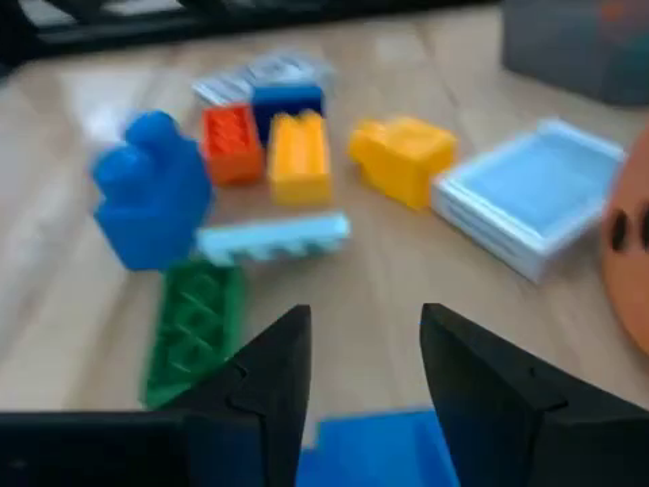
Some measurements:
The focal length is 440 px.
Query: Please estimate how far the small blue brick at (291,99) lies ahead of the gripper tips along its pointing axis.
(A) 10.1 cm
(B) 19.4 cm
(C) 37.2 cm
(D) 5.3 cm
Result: (B)
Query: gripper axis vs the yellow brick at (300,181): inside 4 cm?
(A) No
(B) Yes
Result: (B)
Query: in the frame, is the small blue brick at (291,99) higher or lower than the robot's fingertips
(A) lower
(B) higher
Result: (B)
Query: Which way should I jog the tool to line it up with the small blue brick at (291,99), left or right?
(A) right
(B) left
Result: (B)
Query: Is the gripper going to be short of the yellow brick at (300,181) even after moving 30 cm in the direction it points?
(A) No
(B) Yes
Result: (A)
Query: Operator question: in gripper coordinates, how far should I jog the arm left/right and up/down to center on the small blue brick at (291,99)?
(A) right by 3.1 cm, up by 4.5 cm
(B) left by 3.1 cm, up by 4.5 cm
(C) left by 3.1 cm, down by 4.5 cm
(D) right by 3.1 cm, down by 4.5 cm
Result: (B)
